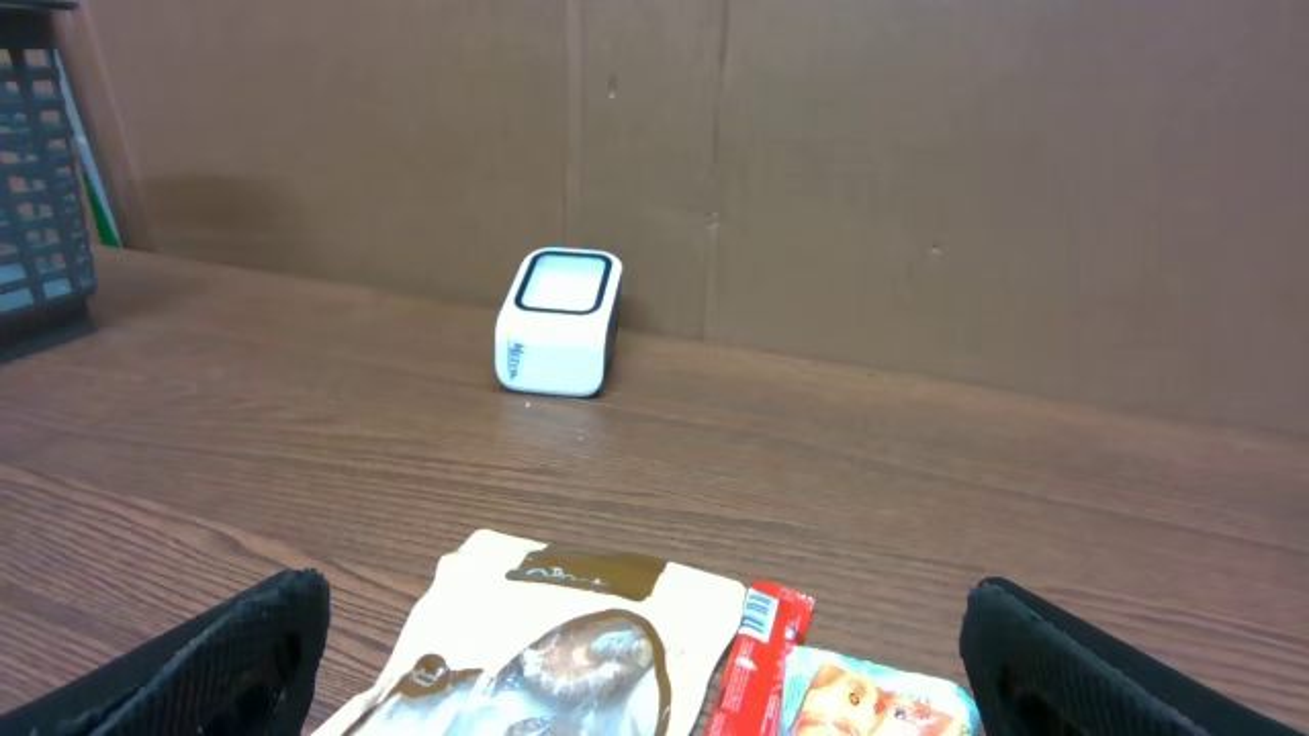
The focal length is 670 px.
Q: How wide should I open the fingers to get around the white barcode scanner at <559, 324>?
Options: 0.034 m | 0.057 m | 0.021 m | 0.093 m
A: 0.093 m
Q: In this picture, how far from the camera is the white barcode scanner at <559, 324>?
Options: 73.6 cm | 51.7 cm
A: 51.7 cm
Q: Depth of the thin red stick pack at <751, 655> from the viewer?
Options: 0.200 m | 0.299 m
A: 0.299 m
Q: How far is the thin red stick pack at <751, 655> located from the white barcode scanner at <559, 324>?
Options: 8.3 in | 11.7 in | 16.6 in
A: 11.7 in
